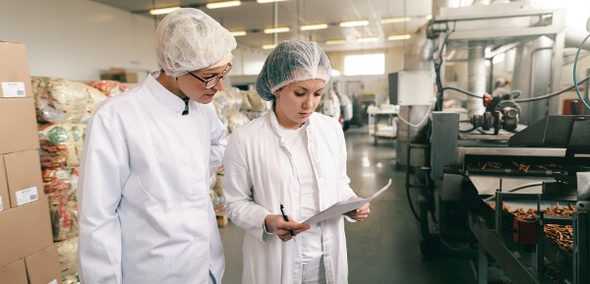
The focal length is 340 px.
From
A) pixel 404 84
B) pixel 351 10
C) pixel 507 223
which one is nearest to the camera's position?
pixel 507 223

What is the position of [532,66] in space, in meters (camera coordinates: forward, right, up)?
(2.81, 1.97, 0.63)

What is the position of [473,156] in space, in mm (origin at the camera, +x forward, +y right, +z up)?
(1749, 924, -76)

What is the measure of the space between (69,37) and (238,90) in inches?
174

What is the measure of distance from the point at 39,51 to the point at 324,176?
6.59 metres

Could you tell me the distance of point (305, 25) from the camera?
30.9 ft

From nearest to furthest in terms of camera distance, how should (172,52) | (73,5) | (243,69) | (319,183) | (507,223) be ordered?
(172,52) < (319,183) < (507,223) < (73,5) < (243,69)

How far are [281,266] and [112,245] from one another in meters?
0.52

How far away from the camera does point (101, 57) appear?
698 cm

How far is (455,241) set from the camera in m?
2.76

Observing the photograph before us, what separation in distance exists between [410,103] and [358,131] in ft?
27.1

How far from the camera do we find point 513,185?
1.53 meters

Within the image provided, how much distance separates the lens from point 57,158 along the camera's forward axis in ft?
6.06

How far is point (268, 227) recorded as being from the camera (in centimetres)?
107

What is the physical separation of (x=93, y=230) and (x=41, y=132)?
1.25 m

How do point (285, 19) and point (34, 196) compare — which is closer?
point (34, 196)

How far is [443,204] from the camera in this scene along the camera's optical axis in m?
2.15

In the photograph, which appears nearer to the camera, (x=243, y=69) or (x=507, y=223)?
(x=507, y=223)

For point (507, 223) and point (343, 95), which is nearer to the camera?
point (507, 223)

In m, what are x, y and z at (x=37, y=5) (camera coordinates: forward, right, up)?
(5.66, -4.31, 2.29)

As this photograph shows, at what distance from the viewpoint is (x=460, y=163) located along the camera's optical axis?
1768mm

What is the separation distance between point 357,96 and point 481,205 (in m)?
10.0

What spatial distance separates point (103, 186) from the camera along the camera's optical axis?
35.4 inches
